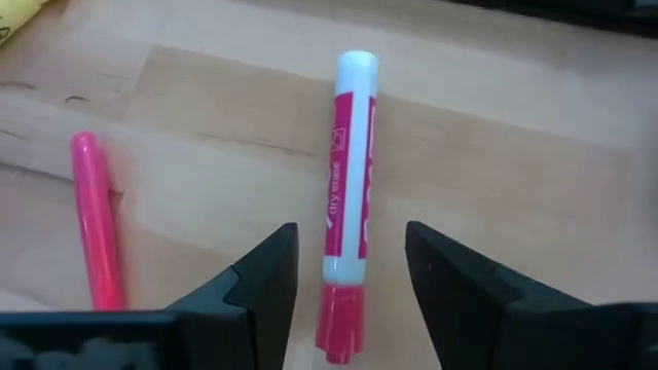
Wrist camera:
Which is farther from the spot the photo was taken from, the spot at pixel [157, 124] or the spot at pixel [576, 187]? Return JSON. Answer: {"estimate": "spot at pixel [157, 124]"}
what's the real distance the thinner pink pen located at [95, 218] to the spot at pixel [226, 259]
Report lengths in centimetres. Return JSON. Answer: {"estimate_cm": 5.9}
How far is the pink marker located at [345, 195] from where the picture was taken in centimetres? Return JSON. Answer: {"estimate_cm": 12.7}
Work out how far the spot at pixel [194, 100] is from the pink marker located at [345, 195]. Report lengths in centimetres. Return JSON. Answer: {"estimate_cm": 8.9}
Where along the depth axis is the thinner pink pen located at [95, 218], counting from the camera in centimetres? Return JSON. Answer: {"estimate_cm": 14.3}
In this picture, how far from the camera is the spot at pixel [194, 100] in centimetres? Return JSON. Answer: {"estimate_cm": 16.0}
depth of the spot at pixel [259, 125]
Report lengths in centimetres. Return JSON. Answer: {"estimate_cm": 15.4}
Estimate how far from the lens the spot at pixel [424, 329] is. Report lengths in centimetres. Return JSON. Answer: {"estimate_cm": 13.2}
